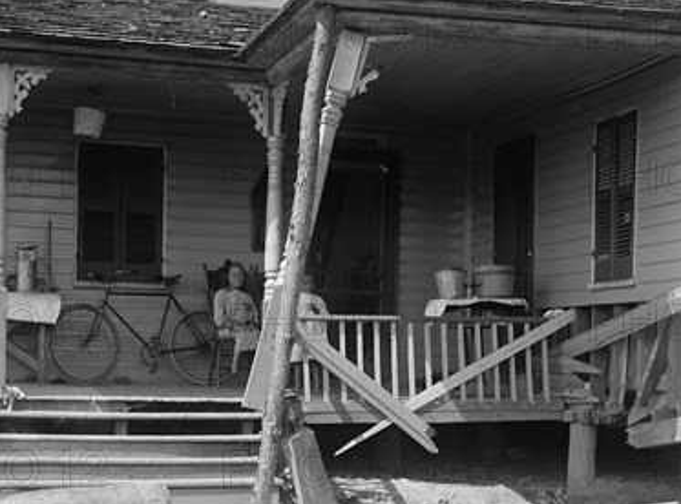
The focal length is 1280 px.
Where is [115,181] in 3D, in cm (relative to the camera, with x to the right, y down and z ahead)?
(-254, -80, 1461)

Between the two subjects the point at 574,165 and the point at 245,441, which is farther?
the point at 574,165

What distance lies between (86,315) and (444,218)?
4.36 metres

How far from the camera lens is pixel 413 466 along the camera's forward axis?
12.6 m

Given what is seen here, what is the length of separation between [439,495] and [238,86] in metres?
4.29

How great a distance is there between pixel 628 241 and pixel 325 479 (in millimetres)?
3644

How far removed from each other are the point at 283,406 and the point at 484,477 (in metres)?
2.87

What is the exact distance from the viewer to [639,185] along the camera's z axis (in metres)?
11.5

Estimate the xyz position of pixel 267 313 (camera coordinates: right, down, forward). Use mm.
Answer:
(-650, 546, 11406)

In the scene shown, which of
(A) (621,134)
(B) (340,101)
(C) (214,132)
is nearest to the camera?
(B) (340,101)

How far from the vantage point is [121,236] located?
47.7 feet

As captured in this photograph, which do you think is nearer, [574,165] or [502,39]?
[502,39]

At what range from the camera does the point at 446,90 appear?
1311 cm

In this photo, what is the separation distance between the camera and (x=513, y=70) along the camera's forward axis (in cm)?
1198

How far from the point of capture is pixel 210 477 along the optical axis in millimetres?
10676

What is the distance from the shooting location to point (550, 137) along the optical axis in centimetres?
1342

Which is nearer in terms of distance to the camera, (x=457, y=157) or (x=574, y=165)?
(x=574, y=165)

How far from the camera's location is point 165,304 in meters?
14.6

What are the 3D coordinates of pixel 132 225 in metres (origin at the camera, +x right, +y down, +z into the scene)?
(-2.35, -0.30, 14.58)

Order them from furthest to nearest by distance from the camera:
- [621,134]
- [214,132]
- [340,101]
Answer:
[214,132], [621,134], [340,101]

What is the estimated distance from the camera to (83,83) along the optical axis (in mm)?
13225

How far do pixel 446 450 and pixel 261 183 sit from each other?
3895 millimetres

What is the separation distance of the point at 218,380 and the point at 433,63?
422 centimetres
